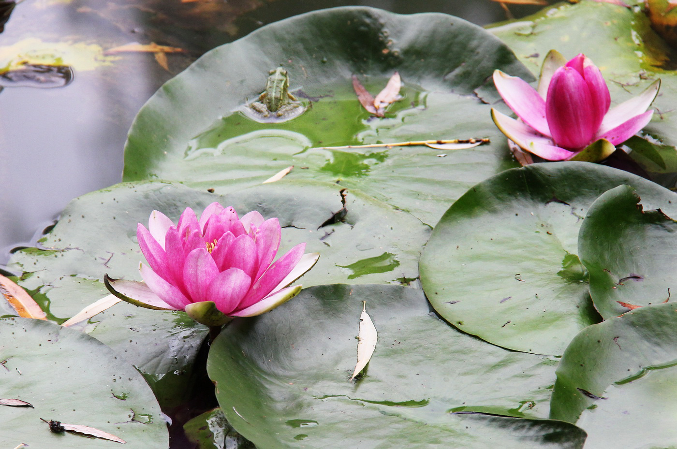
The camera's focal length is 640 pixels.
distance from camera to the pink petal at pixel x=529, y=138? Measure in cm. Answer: Roughly 37.8 cm.
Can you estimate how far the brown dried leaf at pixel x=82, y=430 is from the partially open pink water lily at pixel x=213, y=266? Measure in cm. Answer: Roughly 8.1 cm.
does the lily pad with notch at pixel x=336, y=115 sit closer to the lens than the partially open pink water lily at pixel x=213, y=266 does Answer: no
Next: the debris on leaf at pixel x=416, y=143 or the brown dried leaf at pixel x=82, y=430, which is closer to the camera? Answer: Looks like the brown dried leaf.
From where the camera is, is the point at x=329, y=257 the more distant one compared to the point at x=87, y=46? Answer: no
